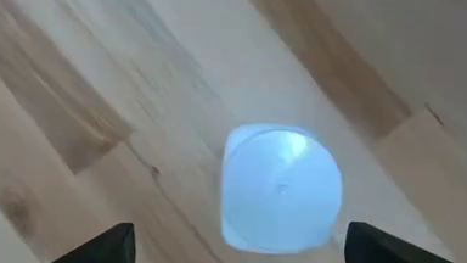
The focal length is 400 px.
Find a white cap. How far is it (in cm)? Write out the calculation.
Position in the image: (280, 169)
Edges: (282, 126), (282, 252)
Apparent span = 252 - 126 = 126 px
Physical span ≈ 4.1 cm
Depth = focal length · physical span / apparent span = 400 · 4.1 / 126 = 13.0 cm
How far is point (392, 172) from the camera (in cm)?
20.9
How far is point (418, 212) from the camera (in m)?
0.209
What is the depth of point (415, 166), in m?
0.209
